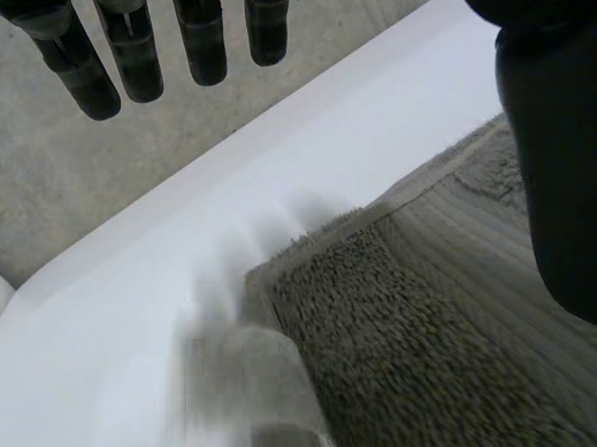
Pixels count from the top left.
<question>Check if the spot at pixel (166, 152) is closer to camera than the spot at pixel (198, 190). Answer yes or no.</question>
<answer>No</answer>
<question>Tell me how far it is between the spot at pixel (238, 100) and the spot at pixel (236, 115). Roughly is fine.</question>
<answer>Approximately 18 mm</answer>
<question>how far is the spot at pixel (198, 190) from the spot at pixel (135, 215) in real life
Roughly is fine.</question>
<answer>Approximately 99 mm</answer>
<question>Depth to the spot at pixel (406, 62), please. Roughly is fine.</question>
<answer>Approximately 441 mm</answer>
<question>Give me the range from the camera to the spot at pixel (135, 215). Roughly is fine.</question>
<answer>Approximately 505 mm</answer>
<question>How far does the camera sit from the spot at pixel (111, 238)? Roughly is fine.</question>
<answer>Approximately 487 mm</answer>
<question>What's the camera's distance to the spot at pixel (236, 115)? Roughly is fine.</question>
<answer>Approximately 558 mm</answer>
